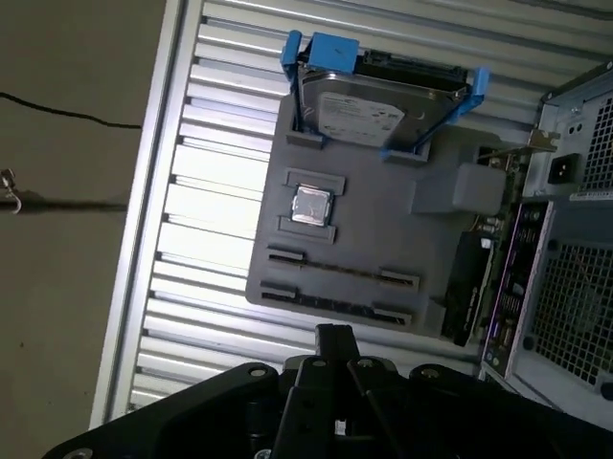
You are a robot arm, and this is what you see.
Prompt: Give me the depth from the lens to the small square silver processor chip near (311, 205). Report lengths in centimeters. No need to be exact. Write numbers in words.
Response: Thirty-five centimetres

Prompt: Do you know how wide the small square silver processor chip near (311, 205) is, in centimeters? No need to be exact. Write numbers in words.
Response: Four centimetres

